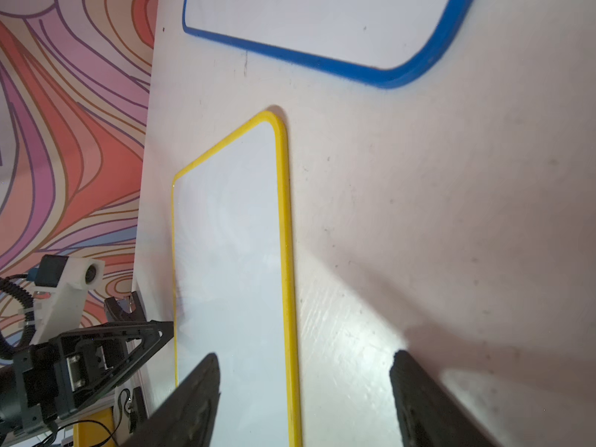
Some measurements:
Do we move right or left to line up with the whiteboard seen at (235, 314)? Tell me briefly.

In this image, the whiteboard seen at (235, 314) sits on the gripper's left.

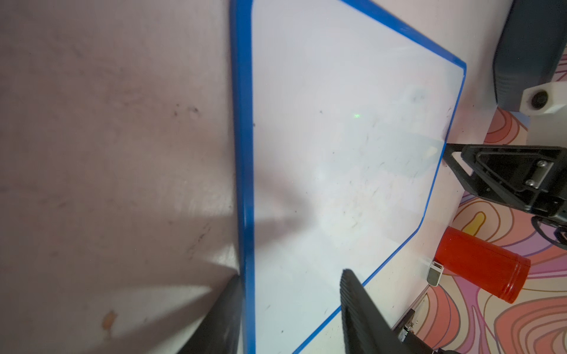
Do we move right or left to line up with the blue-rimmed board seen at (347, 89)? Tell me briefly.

In this image, the blue-rimmed board seen at (347, 89) sits on the gripper's right.

